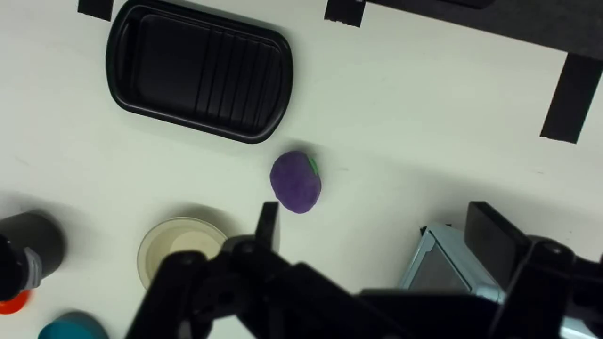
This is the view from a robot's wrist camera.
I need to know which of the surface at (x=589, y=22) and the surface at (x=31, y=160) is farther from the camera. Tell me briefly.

Looks like the surface at (x=589, y=22).

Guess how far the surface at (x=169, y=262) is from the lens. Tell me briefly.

About 4.2 inches from the camera.

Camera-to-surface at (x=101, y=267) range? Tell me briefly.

That's 22.5 inches.

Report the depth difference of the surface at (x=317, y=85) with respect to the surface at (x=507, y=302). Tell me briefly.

About 15.7 inches further away.

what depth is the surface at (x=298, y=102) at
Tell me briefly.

That's 19.3 inches.

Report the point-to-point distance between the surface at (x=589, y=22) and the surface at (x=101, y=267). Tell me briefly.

roughly 56.0 inches

